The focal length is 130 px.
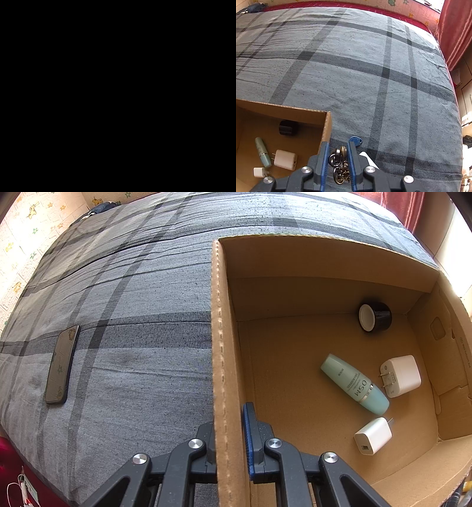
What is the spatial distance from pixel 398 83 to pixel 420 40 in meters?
0.43

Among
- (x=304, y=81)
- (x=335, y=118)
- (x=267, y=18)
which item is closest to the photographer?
(x=335, y=118)

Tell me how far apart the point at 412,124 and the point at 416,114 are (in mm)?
41

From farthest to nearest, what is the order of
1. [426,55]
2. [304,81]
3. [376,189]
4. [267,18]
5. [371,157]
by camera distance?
[267,18] > [426,55] > [304,81] > [371,157] > [376,189]

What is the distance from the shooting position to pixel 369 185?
0.06 meters

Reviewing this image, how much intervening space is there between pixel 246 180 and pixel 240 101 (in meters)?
0.23

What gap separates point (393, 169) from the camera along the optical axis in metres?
0.28

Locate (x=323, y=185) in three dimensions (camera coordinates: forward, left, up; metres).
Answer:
(0.060, 0.017, -0.053)

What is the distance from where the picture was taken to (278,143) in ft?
0.89

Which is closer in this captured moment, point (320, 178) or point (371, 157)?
point (320, 178)

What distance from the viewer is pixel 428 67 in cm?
51.4

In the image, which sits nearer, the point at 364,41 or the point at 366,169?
the point at 366,169

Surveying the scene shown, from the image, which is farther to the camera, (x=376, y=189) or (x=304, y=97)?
(x=304, y=97)

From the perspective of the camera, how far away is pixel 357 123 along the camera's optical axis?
1.089ft

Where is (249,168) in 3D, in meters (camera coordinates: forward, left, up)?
(0.215, 0.284, -0.192)

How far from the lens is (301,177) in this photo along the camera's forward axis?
0.06 metres

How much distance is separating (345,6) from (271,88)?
0.92 m

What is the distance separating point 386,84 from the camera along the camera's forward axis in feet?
1.39

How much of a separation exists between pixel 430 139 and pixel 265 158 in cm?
46.9

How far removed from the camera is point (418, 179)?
259 millimetres

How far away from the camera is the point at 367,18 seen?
66.4cm

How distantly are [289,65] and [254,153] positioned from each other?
32.9cm

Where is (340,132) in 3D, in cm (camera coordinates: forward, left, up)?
(31.5, 3.5, -9.2)
